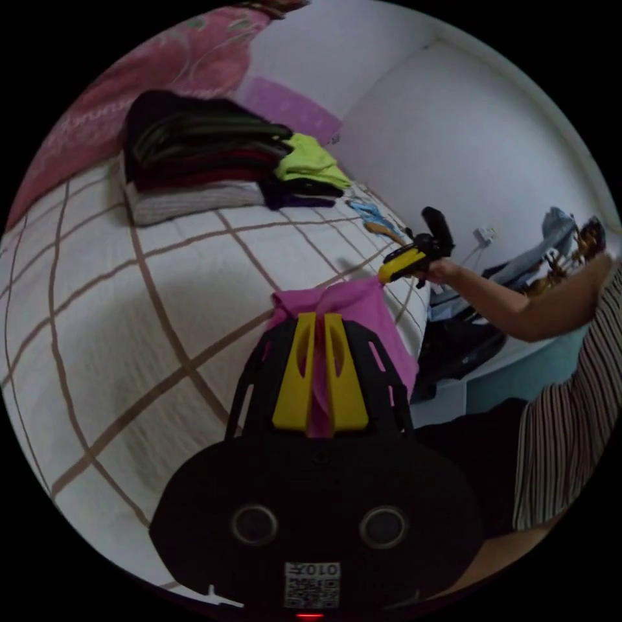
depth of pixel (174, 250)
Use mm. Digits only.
256

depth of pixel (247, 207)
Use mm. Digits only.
422

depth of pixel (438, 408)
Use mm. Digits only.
1272

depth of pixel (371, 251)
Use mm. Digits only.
692

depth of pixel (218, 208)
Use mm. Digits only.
359

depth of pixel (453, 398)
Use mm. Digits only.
1212

